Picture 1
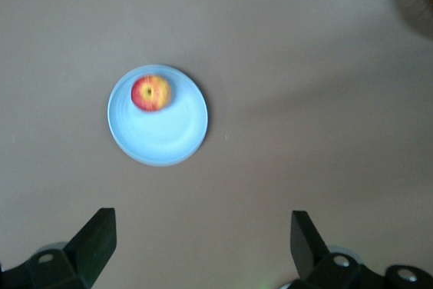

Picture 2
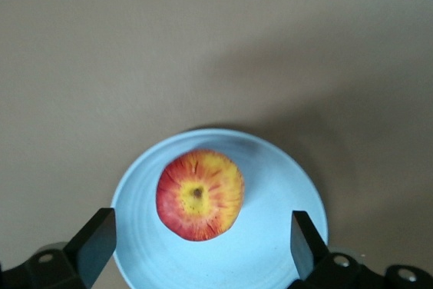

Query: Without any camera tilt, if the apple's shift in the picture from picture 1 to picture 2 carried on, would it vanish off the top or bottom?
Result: Bottom
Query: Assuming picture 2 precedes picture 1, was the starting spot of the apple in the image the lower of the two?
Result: Yes
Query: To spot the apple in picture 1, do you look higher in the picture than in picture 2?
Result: Yes
